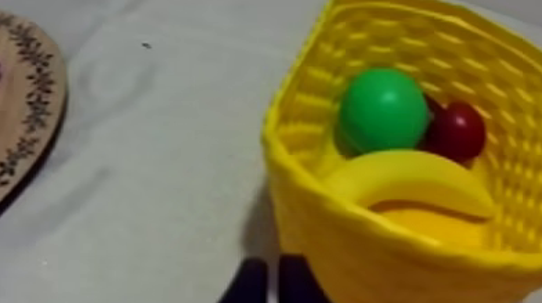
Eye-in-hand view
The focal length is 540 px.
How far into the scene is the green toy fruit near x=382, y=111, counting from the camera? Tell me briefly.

That's 35.1 cm.

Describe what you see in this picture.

A yellow basket holding a banana, a round green item and other fruit-like objects sits on a pale surface, with part of a patterned round object at the left.

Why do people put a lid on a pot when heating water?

A lid keeps heat in so the water boils faster.

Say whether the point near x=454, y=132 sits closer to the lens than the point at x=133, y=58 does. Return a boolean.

true

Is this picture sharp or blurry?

Somewhat blurry

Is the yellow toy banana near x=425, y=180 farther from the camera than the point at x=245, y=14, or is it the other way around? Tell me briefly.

The point at x=245, y=14 is more distant.

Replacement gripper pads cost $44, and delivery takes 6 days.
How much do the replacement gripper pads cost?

$44

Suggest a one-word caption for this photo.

Basket

